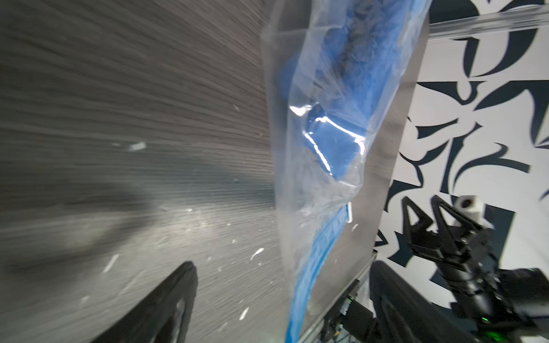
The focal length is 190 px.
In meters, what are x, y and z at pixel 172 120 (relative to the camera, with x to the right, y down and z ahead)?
(-0.058, -0.023, 0.104)

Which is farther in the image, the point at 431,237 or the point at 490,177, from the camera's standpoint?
the point at 490,177

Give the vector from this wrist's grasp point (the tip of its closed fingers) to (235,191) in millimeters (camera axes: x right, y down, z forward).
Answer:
(-35, -32, 53)

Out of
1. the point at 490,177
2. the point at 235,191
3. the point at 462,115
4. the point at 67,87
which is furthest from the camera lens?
the point at 462,115

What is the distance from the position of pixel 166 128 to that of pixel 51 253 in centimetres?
6.7

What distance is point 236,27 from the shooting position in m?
0.120

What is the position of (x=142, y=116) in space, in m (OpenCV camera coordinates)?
(-0.067, -0.022, 0.093)

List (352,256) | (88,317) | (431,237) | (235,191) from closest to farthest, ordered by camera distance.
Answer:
(88,317)
(235,191)
(431,237)
(352,256)

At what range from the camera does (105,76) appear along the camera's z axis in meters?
0.081

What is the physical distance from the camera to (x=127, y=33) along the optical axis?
83 mm

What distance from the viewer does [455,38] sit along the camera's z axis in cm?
61.4

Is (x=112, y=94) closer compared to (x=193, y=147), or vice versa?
(x=112, y=94)

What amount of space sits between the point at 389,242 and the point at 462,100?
0.488m

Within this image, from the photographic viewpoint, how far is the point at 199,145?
118 mm

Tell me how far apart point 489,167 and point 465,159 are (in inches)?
2.11

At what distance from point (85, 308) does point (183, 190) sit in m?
0.066

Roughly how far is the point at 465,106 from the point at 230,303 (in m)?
0.790

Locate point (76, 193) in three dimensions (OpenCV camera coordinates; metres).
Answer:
(-0.087, 0.012, 0.082)

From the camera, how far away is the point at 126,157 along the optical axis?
0.092m

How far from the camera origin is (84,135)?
0.080m

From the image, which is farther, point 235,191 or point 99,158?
point 235,191

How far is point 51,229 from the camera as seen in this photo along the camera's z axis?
7.9 centimetres

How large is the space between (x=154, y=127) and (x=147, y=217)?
46mm

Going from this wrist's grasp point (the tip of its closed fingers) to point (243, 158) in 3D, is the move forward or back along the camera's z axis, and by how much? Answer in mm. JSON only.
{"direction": "forward", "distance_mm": 52}

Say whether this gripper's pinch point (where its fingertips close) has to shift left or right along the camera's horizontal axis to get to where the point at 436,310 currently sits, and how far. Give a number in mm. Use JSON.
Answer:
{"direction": "right", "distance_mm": 54}

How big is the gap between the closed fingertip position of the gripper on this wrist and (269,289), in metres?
0.144

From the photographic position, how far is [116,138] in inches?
3.45
